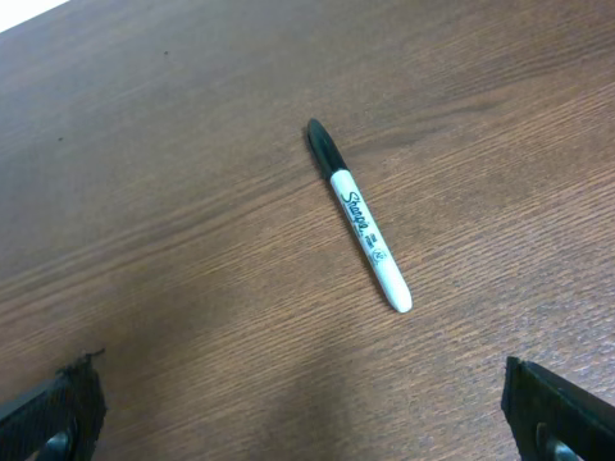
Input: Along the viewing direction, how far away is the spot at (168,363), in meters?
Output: The camera is 0.211 m from the spot at (168,363).
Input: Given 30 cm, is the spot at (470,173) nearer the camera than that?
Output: Yes
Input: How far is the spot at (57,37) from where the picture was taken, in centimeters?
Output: 44.4 cm, roughly.
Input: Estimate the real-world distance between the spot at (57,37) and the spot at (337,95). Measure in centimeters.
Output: 35.1 cm or so.
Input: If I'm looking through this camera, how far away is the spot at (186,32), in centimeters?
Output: Its depth is about 37.9 cm.
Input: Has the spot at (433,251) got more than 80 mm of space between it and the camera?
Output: Yes
